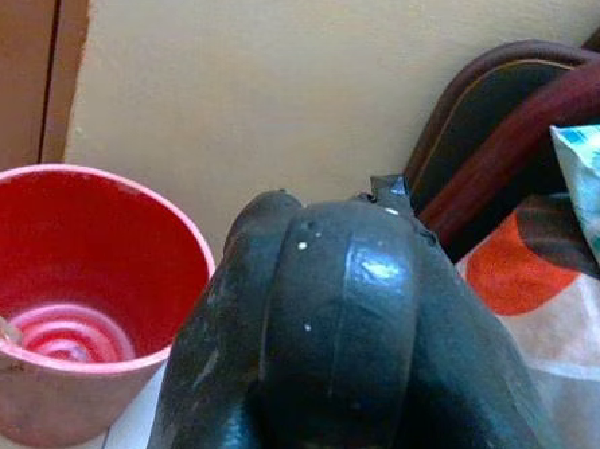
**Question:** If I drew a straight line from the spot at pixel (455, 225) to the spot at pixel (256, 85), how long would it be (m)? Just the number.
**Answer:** 0.282

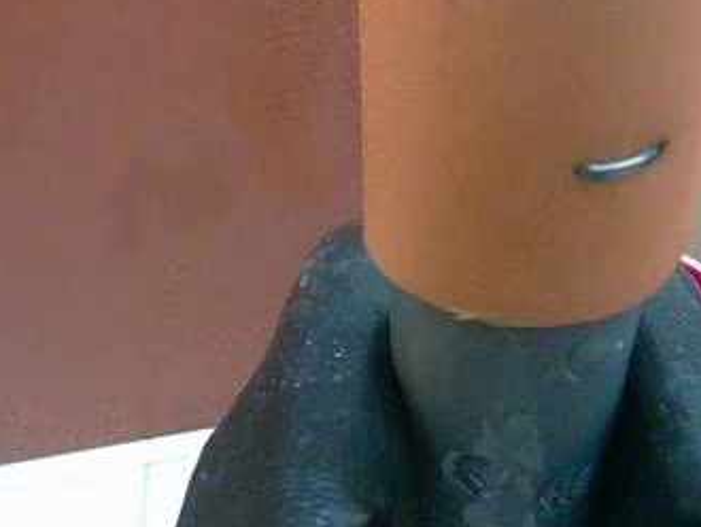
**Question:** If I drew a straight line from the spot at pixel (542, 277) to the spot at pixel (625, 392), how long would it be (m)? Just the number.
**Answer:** 0.018

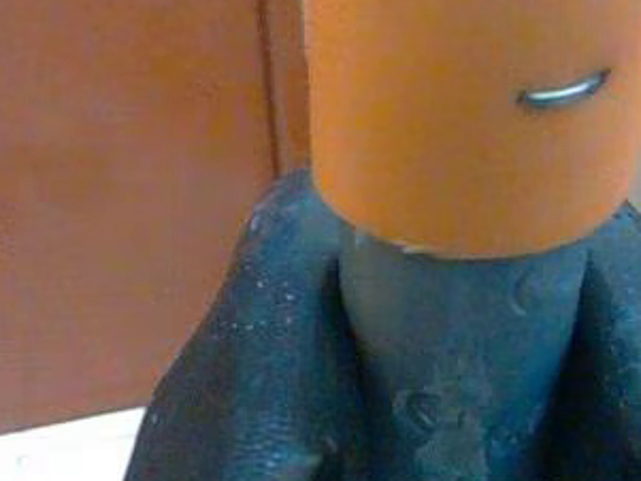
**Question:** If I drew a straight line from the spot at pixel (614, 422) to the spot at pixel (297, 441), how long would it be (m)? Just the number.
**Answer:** 0.023

